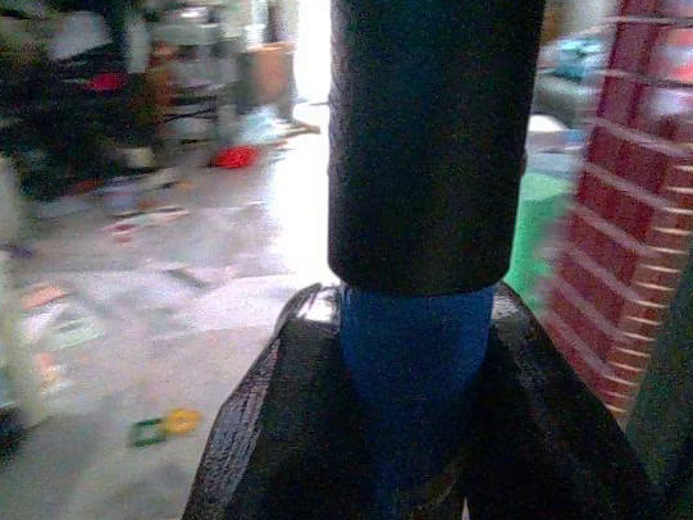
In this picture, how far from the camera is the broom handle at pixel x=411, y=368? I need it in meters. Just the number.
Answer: 0.064
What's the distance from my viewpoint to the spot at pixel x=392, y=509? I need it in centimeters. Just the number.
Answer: 7.7
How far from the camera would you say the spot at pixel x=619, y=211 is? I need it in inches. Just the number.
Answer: 21.8
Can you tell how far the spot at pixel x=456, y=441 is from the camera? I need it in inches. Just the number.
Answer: 2.8
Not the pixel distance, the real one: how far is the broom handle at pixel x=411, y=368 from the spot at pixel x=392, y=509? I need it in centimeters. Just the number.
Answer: 2.7
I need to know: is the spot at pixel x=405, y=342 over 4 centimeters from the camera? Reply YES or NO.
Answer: YES.
